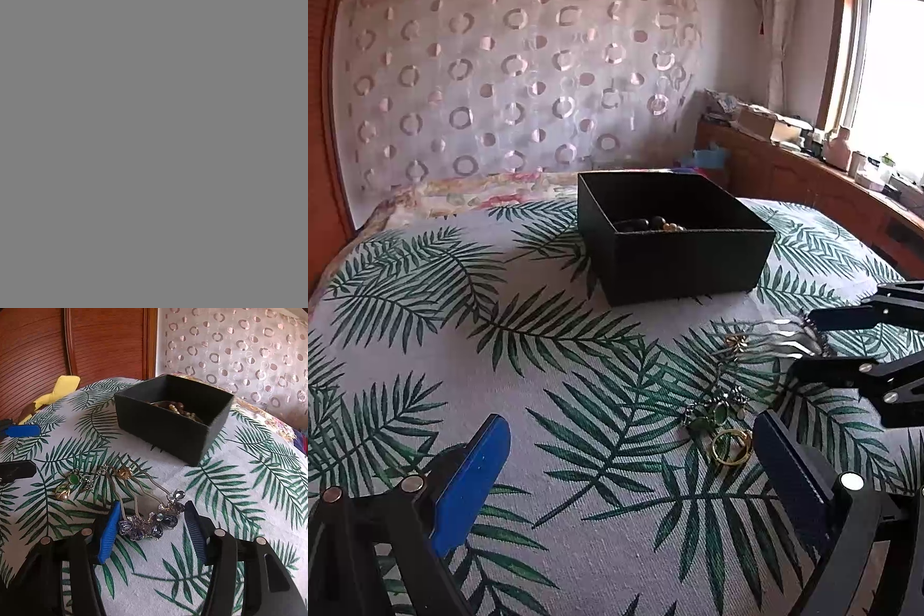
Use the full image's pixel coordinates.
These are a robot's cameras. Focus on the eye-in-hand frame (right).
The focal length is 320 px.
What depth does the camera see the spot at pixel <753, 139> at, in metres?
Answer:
Roughly 1.558 m
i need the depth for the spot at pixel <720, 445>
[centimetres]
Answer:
Roughly 14.4 cm
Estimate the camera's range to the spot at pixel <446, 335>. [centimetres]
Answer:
Roughly 19.0 cm
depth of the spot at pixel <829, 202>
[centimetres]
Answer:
Roughly 119.6 cm
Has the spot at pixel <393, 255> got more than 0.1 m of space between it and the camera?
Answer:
Yes
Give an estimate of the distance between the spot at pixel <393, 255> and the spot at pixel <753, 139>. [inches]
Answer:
Roughly 74.0 in
